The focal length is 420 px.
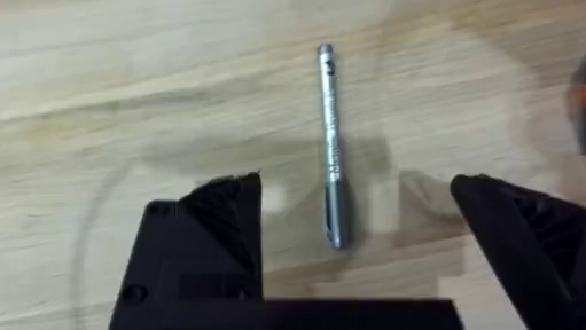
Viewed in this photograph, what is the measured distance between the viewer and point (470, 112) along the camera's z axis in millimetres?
306

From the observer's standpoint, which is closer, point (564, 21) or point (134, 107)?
point (134, 107)

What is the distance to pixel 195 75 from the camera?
296 millimetres

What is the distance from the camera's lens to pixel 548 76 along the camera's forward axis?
1.025 feet

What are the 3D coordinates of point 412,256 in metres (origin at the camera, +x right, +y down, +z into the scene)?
(0.081, 0.062, 0.295)

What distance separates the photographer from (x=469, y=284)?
0.971ft

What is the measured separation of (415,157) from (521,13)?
0.13m

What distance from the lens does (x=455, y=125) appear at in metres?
0.30

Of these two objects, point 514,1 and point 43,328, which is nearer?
point 43,328

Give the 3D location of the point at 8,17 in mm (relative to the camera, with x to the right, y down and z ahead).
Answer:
(-210, -109, 290)

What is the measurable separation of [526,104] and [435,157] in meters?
0.08

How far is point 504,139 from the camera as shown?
12.06 inches

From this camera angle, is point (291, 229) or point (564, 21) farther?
point (564, 21)

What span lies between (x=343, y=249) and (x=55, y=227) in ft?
0.66

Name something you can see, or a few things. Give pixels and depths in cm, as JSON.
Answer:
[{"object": "silvery pen", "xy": [331, 149], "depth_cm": 29.0}]

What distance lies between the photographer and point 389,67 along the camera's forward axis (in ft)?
1.00

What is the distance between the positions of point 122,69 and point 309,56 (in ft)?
0.45

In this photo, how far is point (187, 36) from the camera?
0.977 feet
